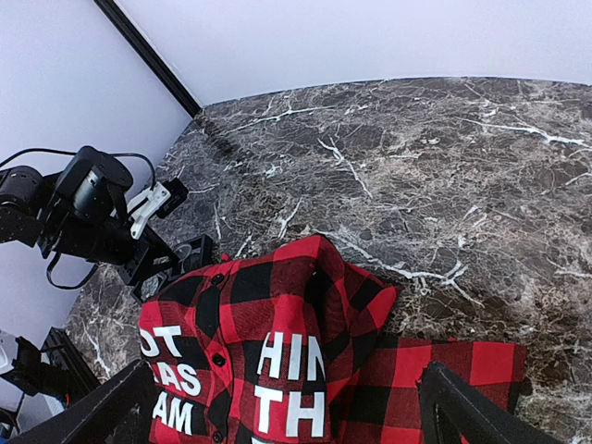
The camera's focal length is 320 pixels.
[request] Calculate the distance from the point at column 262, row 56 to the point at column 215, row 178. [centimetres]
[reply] 29.1
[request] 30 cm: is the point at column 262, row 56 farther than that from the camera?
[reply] Yes
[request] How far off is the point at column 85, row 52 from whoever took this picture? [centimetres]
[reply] 59.6
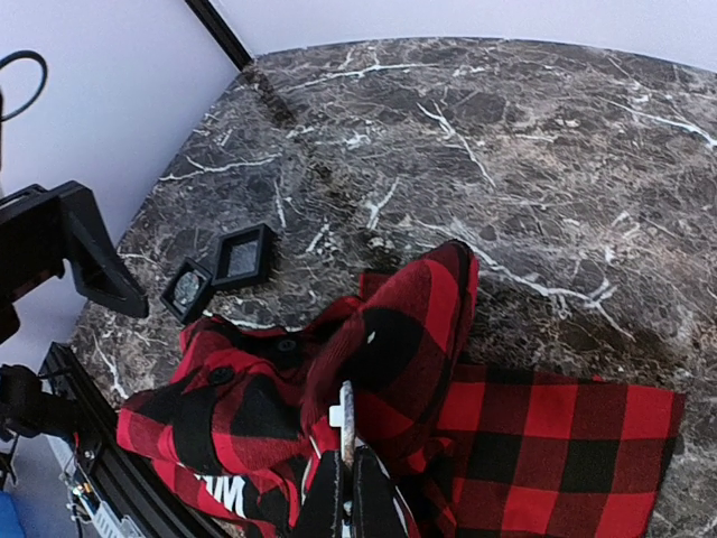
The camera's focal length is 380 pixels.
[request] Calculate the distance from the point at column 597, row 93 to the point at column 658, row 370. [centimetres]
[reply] 31.7
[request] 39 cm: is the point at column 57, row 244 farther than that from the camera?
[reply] No
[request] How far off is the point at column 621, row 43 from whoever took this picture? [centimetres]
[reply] 35.7
